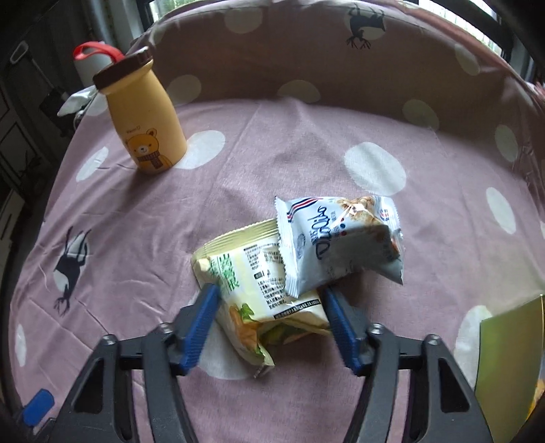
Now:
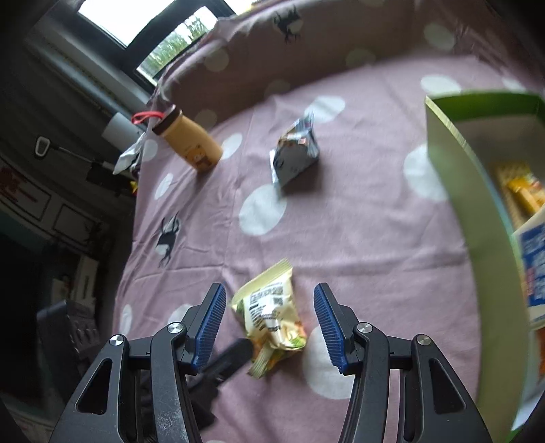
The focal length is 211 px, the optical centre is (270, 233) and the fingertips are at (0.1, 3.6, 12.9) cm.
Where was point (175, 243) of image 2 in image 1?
[76, 287]
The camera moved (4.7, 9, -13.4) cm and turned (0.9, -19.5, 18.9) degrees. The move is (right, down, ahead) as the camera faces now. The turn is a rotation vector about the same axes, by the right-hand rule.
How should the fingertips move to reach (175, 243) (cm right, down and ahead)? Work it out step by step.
Match in image 1: (76, 287)
Lens distortion: too large to triangulate
Depth ≈ 32.0 cm
Right of the camera ≈ -15.6 cm
Down from the camera ≈ 1.8 cm
Offset = (right, down, depth) - fingertips = (-15.6, 1.8, 32.0) - (0.1, 3.6, 12.9) = (-15.7, -1.8, 19.1) cm
Would closing now pinch that exact spot? no
